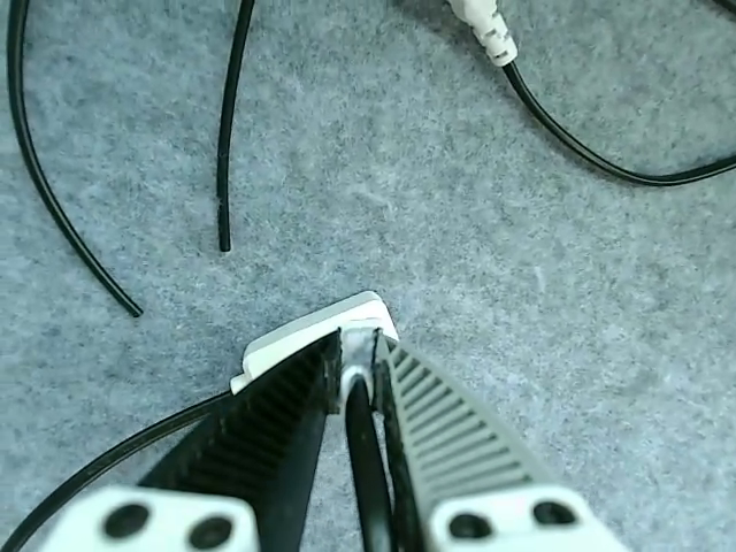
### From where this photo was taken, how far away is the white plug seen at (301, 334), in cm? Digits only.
16.7

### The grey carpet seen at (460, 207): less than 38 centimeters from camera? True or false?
True.

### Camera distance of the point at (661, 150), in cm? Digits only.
18.3

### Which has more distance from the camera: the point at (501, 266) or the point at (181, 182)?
point at (501, 266)

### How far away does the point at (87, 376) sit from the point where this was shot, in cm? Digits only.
17.0

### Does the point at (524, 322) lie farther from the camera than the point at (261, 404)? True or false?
True.

